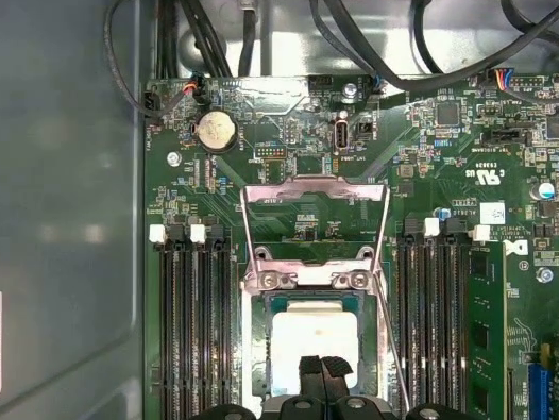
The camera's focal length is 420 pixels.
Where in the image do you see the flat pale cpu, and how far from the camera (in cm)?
column 315, row 338, 21 centimetres
